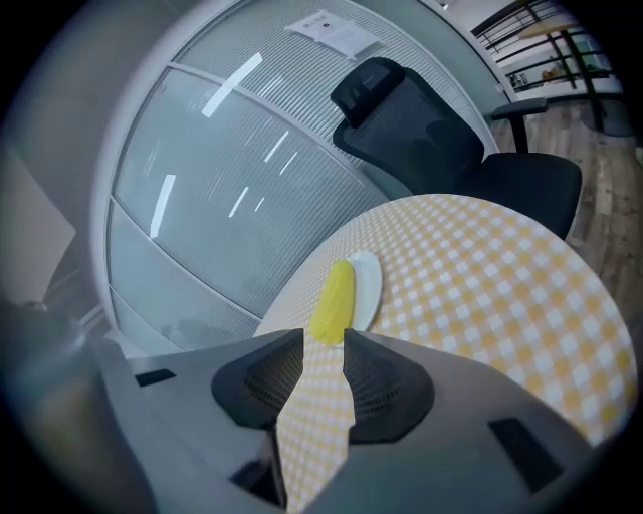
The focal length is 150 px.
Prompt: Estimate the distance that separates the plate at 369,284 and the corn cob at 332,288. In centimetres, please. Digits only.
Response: 6.1

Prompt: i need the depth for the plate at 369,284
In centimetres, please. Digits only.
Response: 24.0

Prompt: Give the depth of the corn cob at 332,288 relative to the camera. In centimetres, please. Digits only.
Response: 24.2

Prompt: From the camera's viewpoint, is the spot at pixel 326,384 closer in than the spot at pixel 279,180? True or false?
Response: True.

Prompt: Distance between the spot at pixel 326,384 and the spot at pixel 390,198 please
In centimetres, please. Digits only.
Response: 88.1

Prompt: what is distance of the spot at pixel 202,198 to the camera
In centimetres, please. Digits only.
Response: 71.5

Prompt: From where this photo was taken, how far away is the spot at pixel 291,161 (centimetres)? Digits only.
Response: 69.6

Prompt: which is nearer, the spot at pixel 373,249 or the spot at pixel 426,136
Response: spot at pixel 373,249

